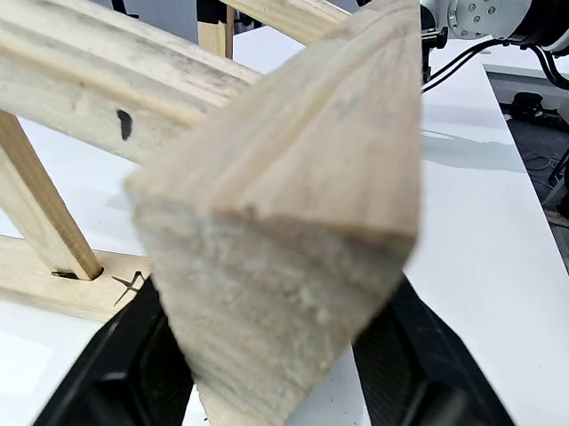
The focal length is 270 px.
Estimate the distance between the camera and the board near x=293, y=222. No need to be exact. 5 cm.
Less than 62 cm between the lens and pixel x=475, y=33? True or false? True.
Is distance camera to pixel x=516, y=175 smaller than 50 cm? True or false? True.
